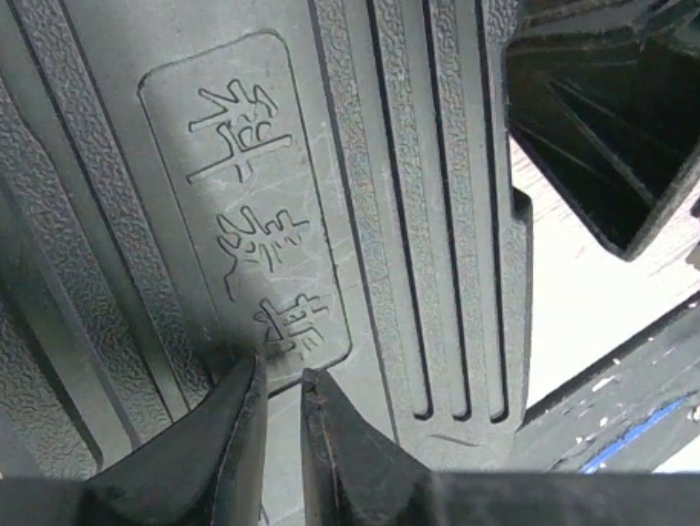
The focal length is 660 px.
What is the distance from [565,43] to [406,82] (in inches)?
2.25

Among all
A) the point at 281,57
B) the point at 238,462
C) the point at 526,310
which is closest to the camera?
the point at 238,462

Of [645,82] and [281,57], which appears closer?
[281,57]

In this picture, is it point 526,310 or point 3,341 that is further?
point 526,310

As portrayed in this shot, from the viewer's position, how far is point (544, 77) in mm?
181

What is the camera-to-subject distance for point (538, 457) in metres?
0.345

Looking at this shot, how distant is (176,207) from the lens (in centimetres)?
12.1

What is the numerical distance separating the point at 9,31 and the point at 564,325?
0.269 m

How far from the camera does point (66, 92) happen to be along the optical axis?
0.338ft

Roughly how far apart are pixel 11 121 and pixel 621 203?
0.147 m

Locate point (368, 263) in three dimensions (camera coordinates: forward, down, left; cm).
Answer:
(14.8, 0.0, -0.4)

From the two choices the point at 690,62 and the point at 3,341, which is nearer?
the point at 3,341

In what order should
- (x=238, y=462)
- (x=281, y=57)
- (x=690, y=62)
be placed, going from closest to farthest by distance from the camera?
(x=238, y=462) < (x=281, y=57) < (x=690, y=62)

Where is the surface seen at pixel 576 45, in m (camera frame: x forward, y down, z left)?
(0.164, -0.051, -0.053)

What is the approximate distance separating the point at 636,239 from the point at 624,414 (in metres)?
0.224

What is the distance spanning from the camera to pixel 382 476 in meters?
0.079

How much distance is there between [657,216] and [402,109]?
76mm

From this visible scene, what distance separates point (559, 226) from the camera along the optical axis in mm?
281

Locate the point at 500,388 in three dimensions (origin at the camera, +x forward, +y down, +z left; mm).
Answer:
(180, 34, -40)

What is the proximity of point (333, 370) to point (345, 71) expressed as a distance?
0.227 feet

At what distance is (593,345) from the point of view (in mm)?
330

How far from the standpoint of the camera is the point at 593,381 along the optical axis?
1.115 ft

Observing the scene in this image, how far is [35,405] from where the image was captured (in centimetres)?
12.0
